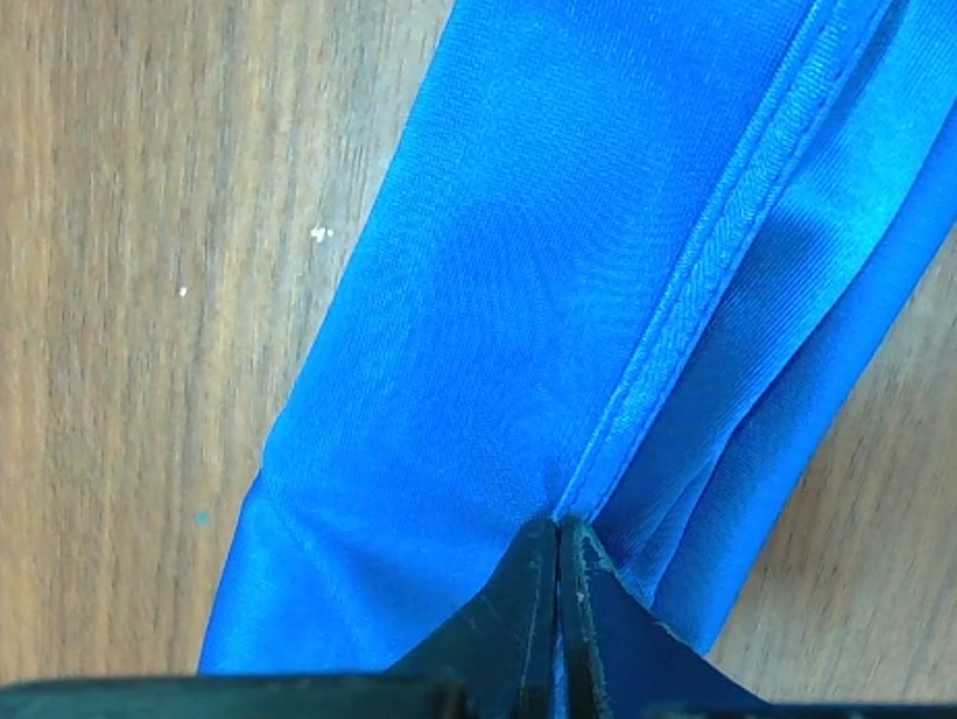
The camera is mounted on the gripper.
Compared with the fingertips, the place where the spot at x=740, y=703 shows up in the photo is lower.
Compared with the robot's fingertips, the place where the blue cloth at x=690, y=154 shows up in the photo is higher.
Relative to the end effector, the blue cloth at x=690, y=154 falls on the right.
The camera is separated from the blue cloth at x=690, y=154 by 12.0 centimetres.
